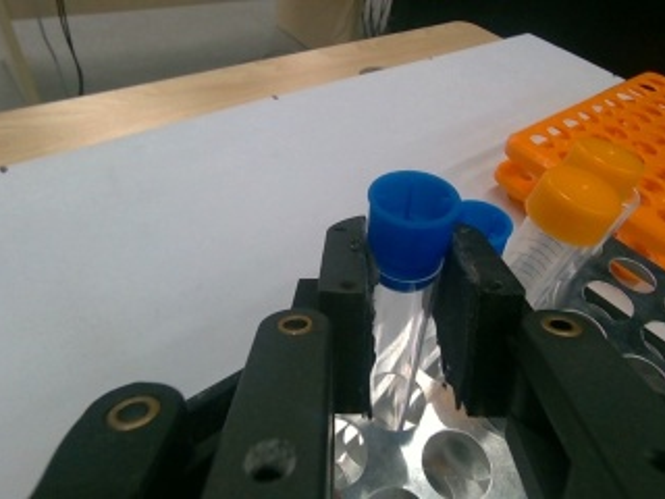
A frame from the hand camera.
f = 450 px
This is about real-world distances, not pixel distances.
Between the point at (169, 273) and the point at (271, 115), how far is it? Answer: ~17.4 centimeters.
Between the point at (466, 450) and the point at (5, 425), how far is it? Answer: ~17.6 centimeters.
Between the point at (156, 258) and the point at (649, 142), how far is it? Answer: ~33.7 centimeters.
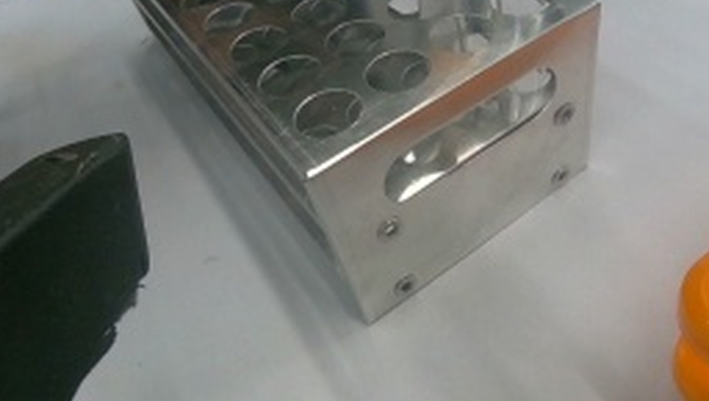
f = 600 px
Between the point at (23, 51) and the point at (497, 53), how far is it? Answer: ~33.4 centimeters.
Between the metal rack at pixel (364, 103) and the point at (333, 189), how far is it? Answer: ~2.5 centimeters.
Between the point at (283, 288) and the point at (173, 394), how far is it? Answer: ~4.9 centimeters.
